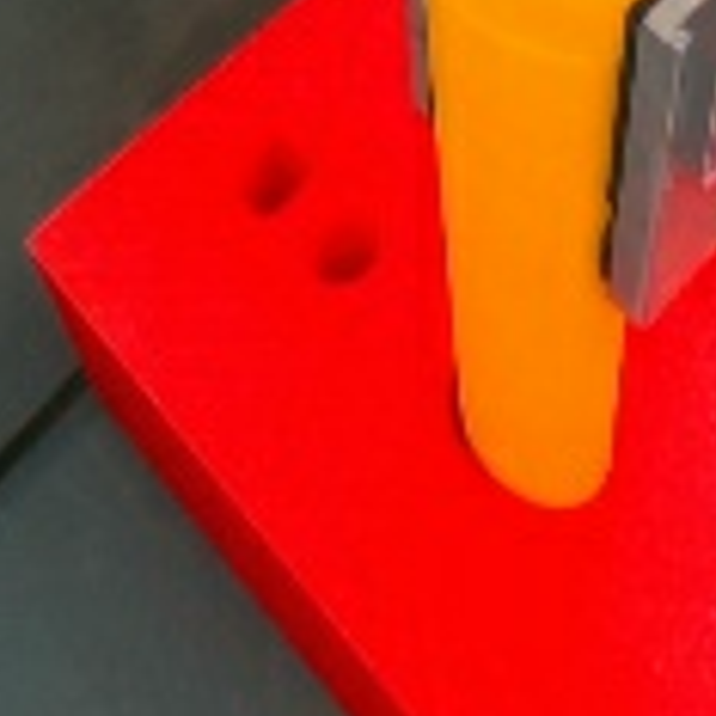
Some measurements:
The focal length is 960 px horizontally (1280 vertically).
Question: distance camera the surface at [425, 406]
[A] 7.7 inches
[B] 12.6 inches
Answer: [A]

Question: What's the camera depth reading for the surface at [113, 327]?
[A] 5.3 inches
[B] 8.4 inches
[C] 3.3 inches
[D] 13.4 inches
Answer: [B]

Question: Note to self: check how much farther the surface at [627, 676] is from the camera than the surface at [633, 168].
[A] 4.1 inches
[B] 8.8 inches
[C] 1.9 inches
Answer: [C]

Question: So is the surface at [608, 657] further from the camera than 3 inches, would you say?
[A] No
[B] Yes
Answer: [B]

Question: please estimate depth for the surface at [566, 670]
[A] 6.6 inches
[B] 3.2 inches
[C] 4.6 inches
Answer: [A]

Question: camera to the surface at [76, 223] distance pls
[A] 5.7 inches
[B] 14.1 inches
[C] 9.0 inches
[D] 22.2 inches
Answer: [C]

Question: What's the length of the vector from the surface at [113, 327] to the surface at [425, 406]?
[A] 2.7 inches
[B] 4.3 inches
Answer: [A]

